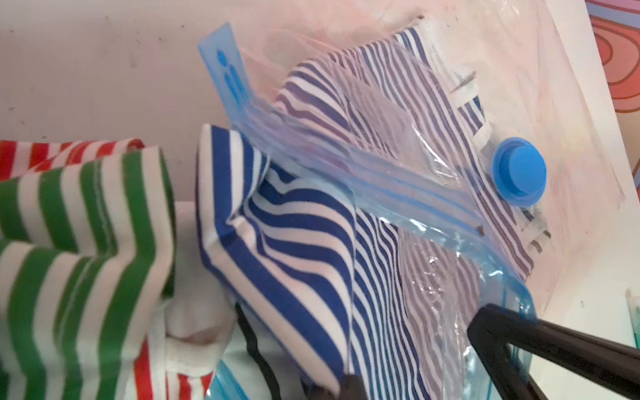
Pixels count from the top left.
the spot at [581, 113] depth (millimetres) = 439
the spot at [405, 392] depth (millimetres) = 194
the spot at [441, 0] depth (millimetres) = 327
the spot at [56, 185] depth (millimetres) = 95
